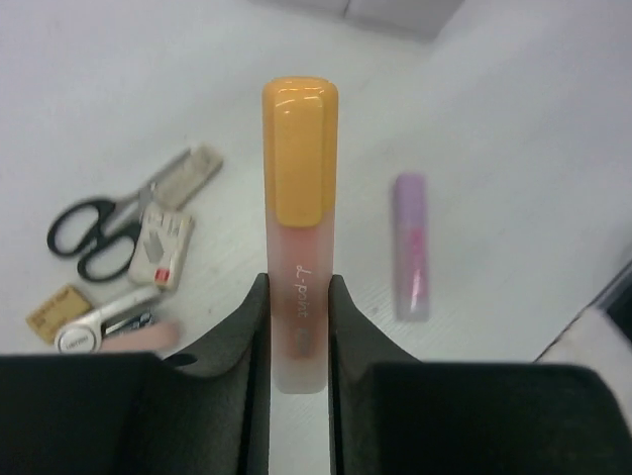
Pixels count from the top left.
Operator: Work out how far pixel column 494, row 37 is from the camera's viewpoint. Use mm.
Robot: It's about 389 millimetres away.
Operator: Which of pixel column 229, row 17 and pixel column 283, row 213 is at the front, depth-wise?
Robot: Pixel column 283, row 213 is closer to the camera.
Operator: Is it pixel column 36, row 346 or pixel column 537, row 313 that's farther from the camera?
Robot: Pixel column 537, row 313 is the farther one.
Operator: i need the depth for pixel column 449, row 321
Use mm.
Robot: It's roughly 310 millimetres from the lens.
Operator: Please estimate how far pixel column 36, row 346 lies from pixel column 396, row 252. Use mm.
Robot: Just about 259 millimetres.
